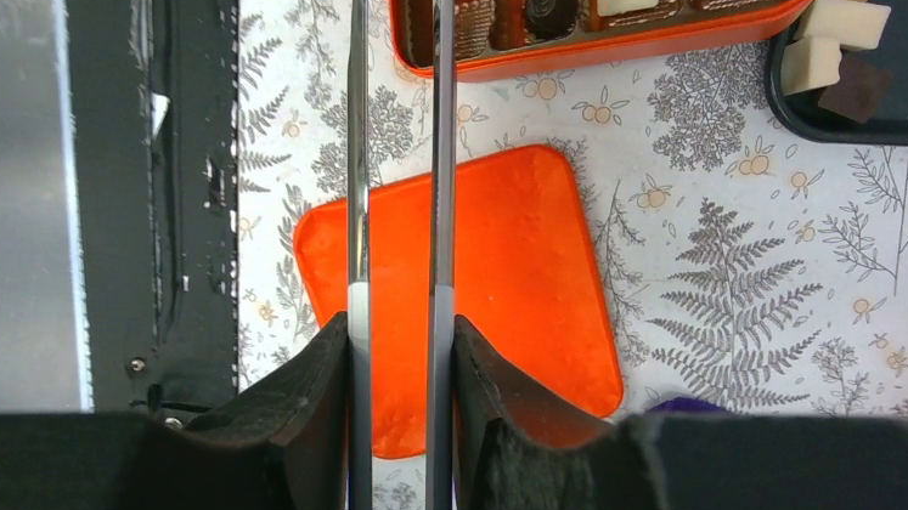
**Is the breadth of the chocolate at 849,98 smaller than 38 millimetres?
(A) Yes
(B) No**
A

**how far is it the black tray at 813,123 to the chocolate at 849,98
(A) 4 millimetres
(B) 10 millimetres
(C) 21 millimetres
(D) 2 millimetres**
C

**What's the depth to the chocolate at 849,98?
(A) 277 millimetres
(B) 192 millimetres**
A

